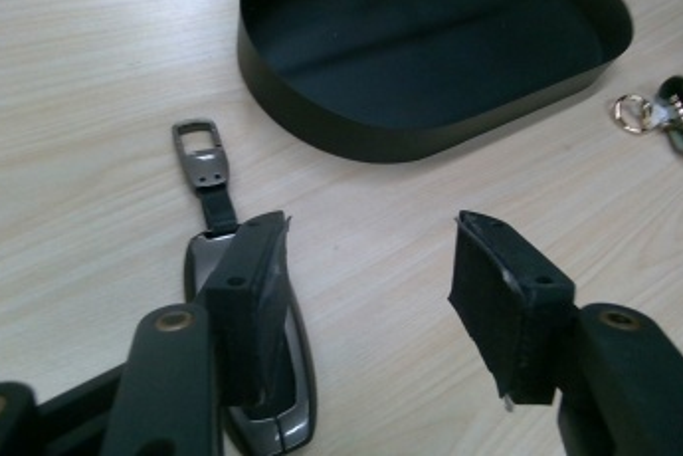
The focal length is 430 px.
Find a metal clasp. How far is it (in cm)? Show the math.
Pixel: (202, 163)
Endpoints: (181, 160), (220, 147)
Size in the image = √((220 - 181)² + (160 - 147)²) = 41 px
Real size ≈ 1.9 cm
Depth = focal length · real size / size in the image = 430 · 1.9 / 41 = 19.9 cm
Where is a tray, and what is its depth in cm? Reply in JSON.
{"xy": [392, 64], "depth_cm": 26.8}
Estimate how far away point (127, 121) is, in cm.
20.8
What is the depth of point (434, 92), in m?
0.27
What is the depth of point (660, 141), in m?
0.30
